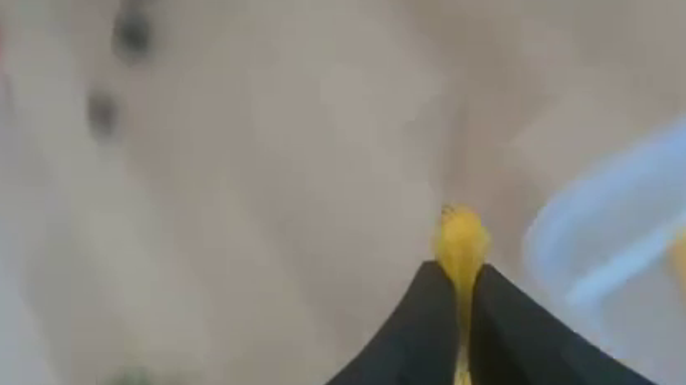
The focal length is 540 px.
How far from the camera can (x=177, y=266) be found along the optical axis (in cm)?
33.6

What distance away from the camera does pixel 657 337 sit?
24.8cm

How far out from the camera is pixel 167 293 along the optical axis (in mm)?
332

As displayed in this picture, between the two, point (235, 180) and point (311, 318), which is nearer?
point (311, 318)

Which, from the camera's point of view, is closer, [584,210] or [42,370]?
[584,210]

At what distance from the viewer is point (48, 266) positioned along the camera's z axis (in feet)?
1.184

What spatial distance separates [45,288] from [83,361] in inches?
2.19

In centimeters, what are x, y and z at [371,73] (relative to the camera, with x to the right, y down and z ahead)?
(1.9, -7.5, 34.1)

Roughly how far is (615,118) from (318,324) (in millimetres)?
204

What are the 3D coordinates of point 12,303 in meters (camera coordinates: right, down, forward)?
(-0.203, 0.069, 0.360)

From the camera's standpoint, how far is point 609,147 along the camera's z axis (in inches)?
11.20

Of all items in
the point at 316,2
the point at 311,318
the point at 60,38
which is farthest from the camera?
the point at 60,38

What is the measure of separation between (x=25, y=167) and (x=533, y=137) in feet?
1.096

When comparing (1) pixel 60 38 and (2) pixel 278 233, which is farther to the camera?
(1) pixel 60 38

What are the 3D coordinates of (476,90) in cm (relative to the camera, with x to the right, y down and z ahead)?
(8.1, -6.2, 31.8)

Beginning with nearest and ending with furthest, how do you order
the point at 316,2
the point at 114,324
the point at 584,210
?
the point at 584,210 → the point at 114,324 → the point at 316,2

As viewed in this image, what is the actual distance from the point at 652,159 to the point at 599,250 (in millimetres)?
60

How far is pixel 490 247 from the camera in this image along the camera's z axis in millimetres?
287

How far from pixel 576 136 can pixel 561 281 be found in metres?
0.084

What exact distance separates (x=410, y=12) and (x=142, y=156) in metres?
0.197

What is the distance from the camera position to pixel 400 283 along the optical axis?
295mm

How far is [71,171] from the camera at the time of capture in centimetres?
37.9

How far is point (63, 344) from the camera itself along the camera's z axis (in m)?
0.341
